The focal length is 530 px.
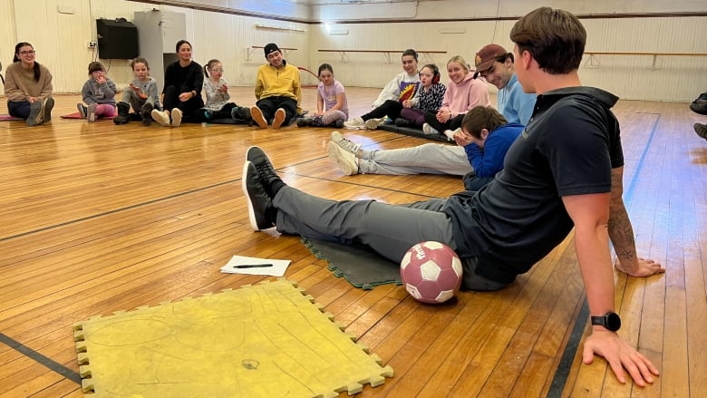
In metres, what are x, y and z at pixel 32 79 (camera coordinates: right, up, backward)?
(-4.08, 1.52, -6.74)

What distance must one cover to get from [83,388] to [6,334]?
0.50m

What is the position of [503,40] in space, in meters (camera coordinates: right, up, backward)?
(4.13, 4.37, -14.63)

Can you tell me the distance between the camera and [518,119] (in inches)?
151

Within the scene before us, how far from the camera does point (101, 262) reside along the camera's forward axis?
2332 millimetres

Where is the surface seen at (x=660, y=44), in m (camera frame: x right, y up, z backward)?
(7.43, 3.73, -12.86)

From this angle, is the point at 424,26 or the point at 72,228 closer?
the point at 72,228

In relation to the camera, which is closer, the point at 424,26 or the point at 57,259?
the point at 57,259

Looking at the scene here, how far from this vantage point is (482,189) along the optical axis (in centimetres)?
207

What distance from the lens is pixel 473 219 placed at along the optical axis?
6.66 feet

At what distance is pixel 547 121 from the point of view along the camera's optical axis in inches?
62.6

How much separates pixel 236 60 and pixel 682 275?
13844 mm

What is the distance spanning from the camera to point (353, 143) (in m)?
4.52

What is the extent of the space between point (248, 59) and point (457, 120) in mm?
10962

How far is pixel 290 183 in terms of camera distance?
3854mm

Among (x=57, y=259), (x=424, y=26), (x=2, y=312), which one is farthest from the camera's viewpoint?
(x=424, y=26)

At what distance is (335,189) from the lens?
3725 millimetres

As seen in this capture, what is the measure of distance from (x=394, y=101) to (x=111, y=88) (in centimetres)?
389

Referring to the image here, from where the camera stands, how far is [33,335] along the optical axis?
1.73 meters

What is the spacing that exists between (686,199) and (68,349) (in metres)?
3.92

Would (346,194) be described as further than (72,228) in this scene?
Yes

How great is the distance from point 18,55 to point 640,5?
43.3 feet

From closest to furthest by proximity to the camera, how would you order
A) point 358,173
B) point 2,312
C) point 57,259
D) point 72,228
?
point 2,312 < point 57,259 < point 72,228 < point 358,173
